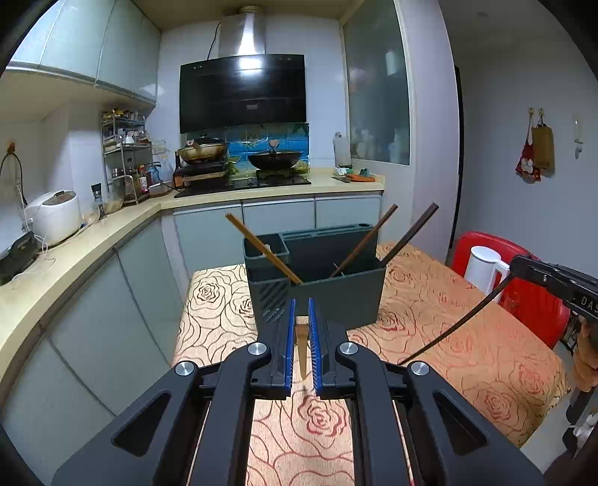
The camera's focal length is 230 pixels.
Q: If I'm looking through this camera, how far away is the surface at [320, 131]? Roughly is fine. Reply in plain English.
A: The camera is 1.51 m from the surface at [320, 131].
Q: What depth does the camera see the surface at [335, 150] at? Roughly is fine. Reply in plain English.
A: It's roughly 1.53 m from the lens.
Q: How far does the camera sit from the surface at [445, 238]? Roughly is fine. Reply in plain English.
A: Somewhere near 1.05 m.
Q: how far is it the surface at [474, 332] to the surface at [412, 246]
Roughly is fine. Reply in plain English.
A: approx 0.39 m
Q: Which of the surface at [474, 332] or the surface at [412, 246] is the shorter distance from the camera? Reply in plain English.
A: That's the surface at [474, 332].
Q: Of the two, the surface at [222, 119] and the surface at [417, 348], which one is farther back? Reply in plain English.
A: The farther one is the surface at [222, 119].
Q: Between the surface at [445, 238] and the surface at [222, 119], what's the distance? Roughly is fine. Reply in plain English.
A: Straight line: 1.50 m.
Q: Estimate the real-world distance between the surface at [417, 348] and the surface at [335, 150]. Roughly is fine. Reply in plain English.
A: Best guess: 1.50 m.
